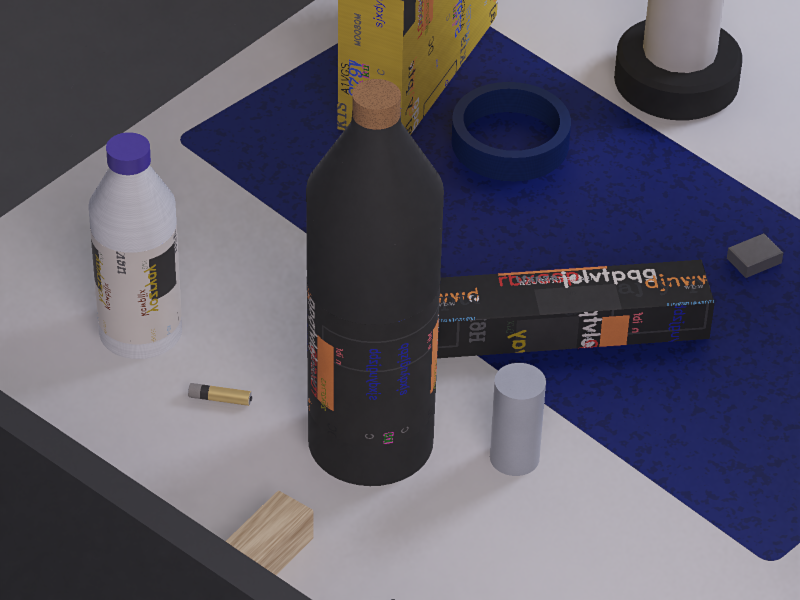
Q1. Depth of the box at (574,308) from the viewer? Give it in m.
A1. Around 1.87 meters.

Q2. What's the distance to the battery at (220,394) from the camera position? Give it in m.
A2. I'd say 1.84 meters.

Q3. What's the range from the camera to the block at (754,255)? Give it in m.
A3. Depth: 1.95 meters.

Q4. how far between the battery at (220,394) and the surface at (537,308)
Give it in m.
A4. I get 0.24 meters.

